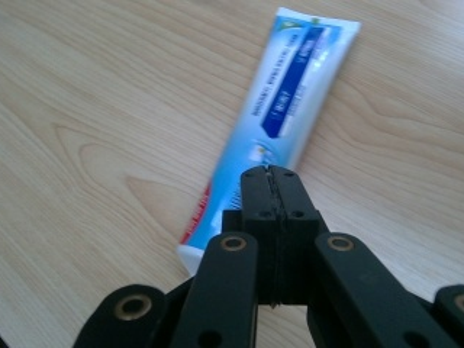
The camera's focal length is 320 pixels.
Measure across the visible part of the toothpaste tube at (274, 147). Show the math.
True size ≈ 3.8 cm
Endpoints: (234, 129), (298, 159)
Apparent size = sqrt((298 - 234)^2 + (159 - 129)^2) = 71 px
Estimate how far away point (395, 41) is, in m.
0.220
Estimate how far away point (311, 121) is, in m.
0.178
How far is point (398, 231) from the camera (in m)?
0.165
